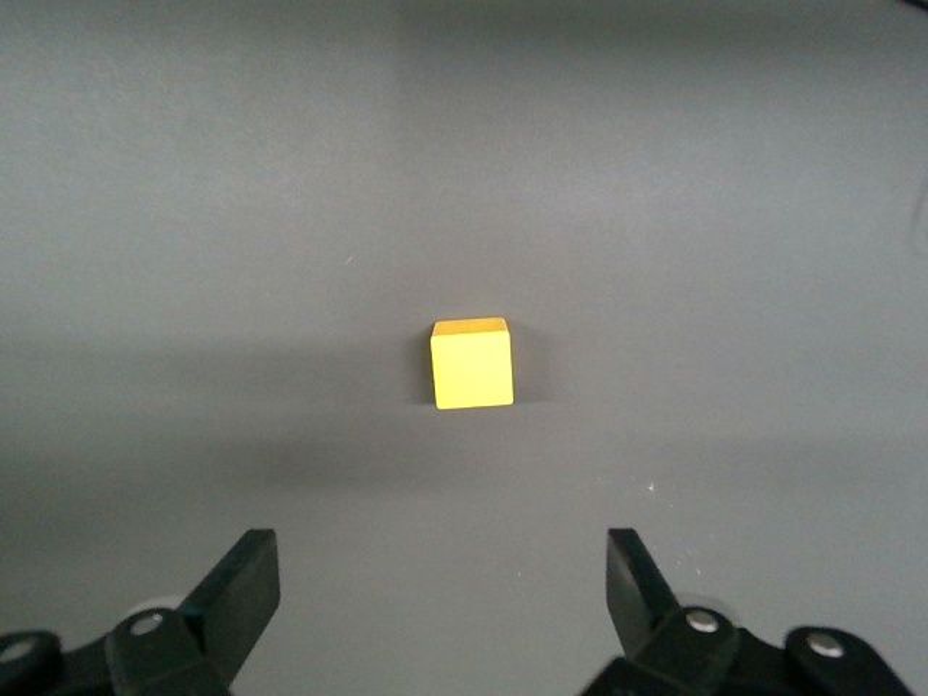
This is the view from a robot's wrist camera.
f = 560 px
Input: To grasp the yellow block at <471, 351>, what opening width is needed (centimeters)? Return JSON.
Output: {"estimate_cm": 5.1}
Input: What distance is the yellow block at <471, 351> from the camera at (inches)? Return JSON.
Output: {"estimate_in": 14.2}
